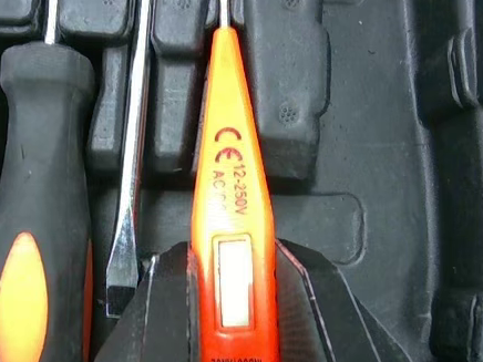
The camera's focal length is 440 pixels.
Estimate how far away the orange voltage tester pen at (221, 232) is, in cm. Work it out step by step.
True span ≈ 1.7 cm
Edges: (190, 234), (273, 229)
Apparent span = √((273 - 190)² + (234 - 229)²) = 83 px
Depth = focal length · true span / apparent span = 440 · 1.7 / 83 = 9.0 cm
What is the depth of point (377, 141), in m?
0.116
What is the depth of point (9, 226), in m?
0.091
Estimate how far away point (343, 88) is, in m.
0.117
